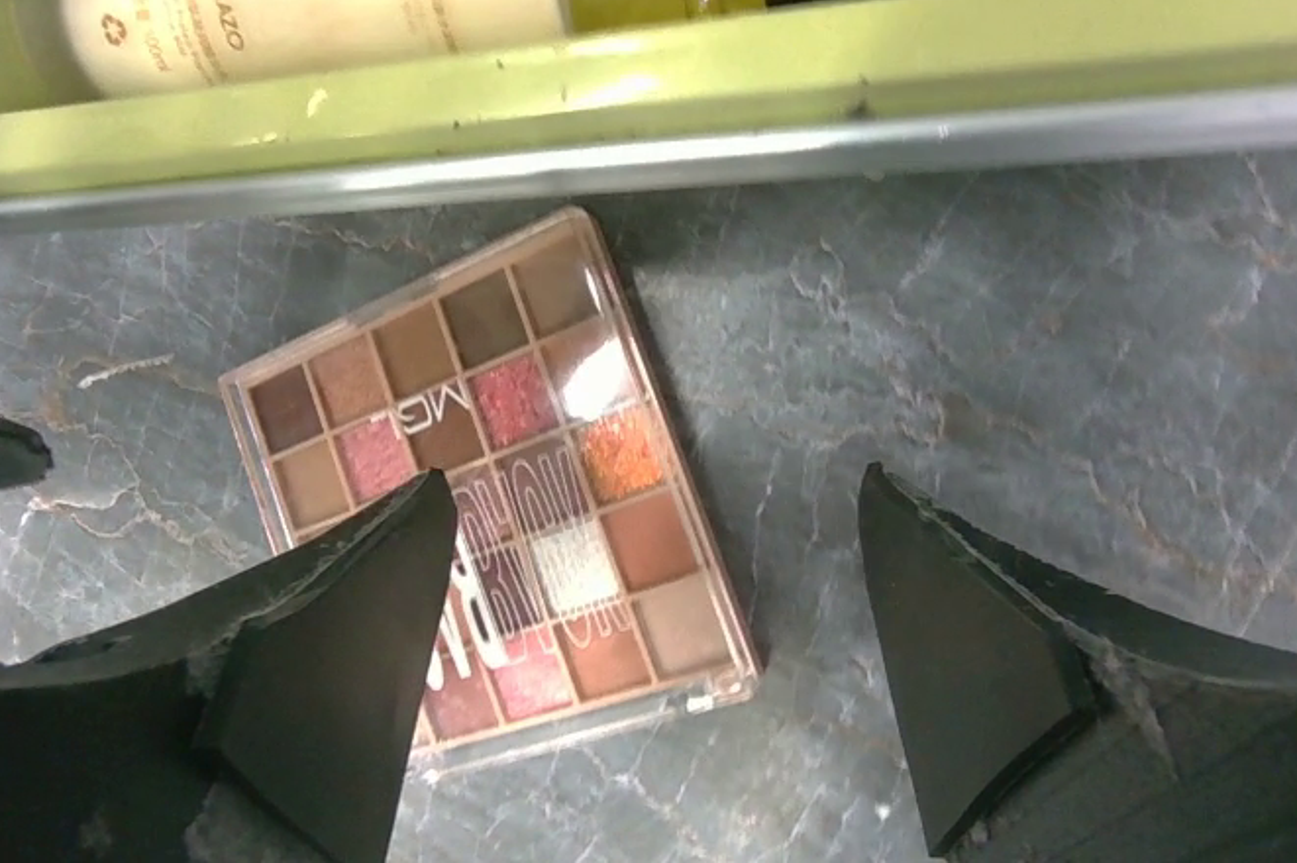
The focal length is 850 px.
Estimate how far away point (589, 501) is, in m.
0.183
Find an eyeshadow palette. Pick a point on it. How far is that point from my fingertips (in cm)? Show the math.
Where the fingertips would meet: at (654, 490), depth ≈ 15.0 cm
Eyeshadow palette: at (479, 377), depth ≈ 18.9 cm
Forward = object depth - fingertip depth = 18.9 - 15.0 = 3.9 cm
Right of the fingertips ≈ -3.9 cm
Down from the fingertips ≈ -2.1 cm
Distance = √(forward² + right² + down²) = √(3.9² + (-3.9)² + (-2.1)²) = 5.9 cm
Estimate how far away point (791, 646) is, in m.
0.176
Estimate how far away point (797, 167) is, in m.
0.118
